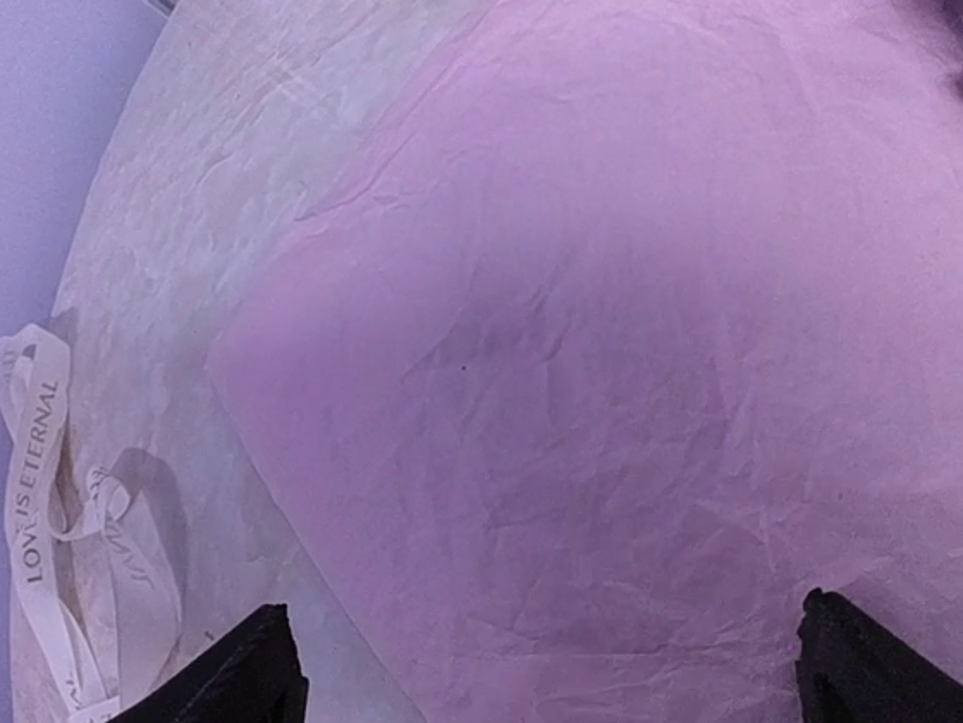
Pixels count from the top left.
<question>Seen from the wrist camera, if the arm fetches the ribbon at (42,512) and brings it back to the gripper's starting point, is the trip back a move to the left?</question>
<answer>No</answer>
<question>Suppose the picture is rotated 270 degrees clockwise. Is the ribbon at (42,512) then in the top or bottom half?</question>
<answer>Bottom</answer>
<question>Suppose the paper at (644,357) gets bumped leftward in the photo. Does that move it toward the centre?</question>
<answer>Yes</answer>
